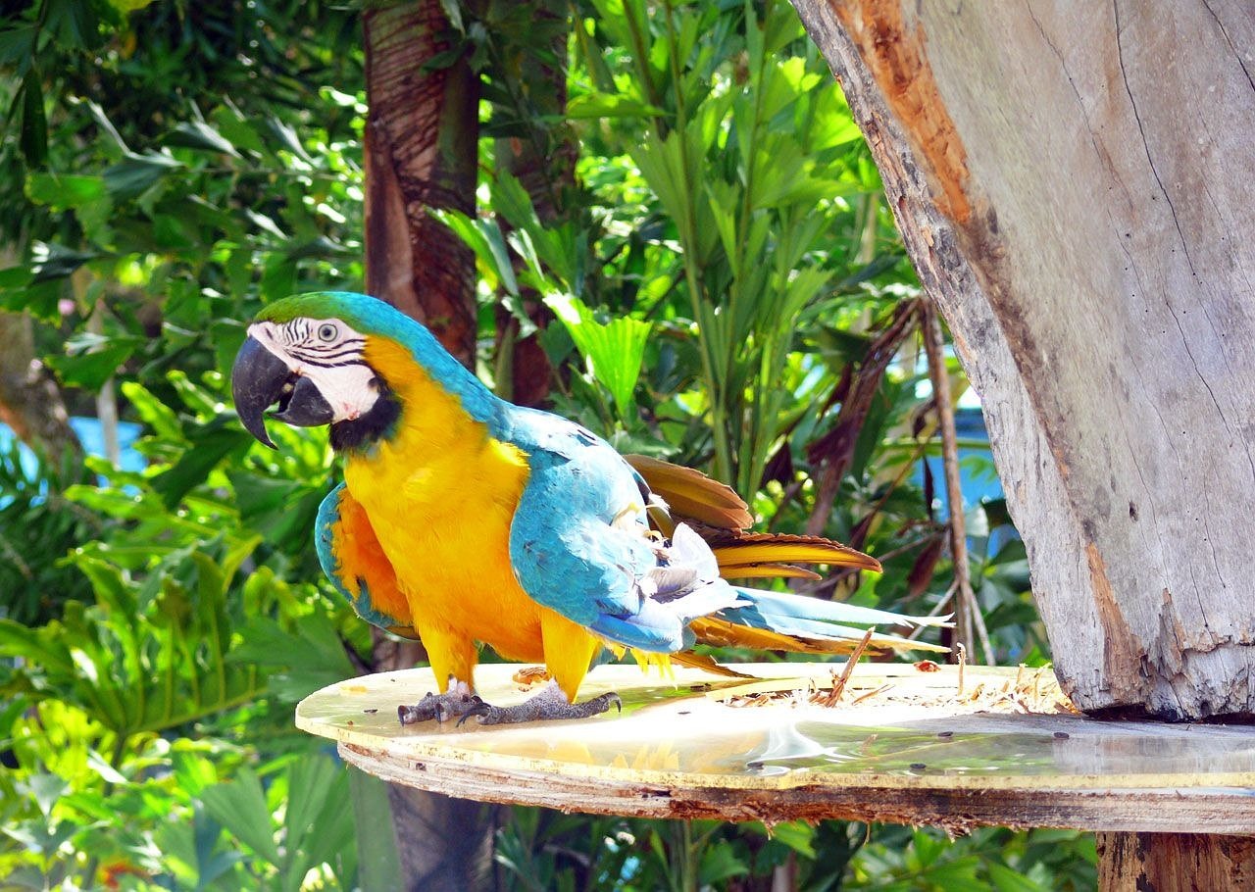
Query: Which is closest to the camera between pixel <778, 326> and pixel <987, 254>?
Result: Pixel <987, 254>.
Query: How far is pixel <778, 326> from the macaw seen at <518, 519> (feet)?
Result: Around 2.4 ft.
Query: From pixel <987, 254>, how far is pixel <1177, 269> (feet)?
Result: Around 0.5 ft.
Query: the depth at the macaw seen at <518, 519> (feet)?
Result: Around 5.5 ft.
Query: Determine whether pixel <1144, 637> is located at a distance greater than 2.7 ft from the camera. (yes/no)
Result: Yes.
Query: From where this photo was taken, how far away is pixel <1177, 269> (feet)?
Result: Around 5.3 ft.
